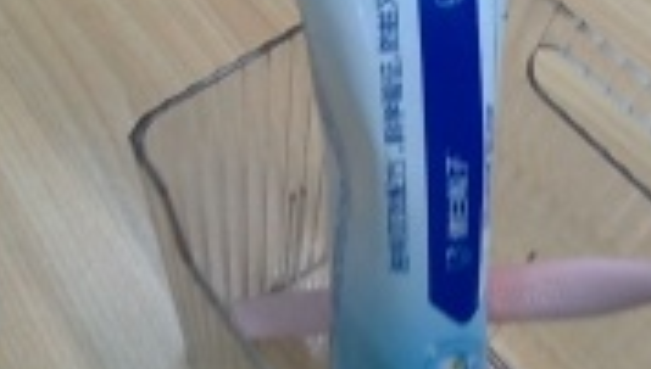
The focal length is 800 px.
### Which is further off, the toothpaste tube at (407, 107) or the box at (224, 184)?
the box

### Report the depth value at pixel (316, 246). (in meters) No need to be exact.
0.25 meters

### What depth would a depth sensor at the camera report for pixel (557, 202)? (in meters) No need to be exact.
0.21 meters

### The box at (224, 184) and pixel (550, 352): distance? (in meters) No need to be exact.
0.12 meters

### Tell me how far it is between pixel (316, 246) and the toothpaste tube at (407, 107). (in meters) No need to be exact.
0.11 meters

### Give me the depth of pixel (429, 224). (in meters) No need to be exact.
0.15 meters

